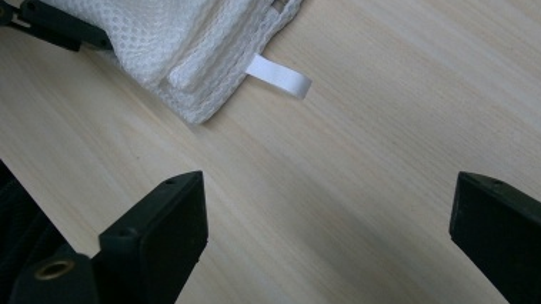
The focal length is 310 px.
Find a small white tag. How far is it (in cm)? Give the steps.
Location: (281, 76)
Endpoints: (252, 63), (307, 89)
Size in pixels = √((307 − 252)² + (89 − 63)²) = 61 px
Physical size ≈ 3.1 cm
Depth = focal length × physical size / size in pixels = 310 × 3.1 / 61 = 15.8 cm
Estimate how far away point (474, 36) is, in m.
0.14
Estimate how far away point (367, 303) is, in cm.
13.5
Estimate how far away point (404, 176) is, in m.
0.14
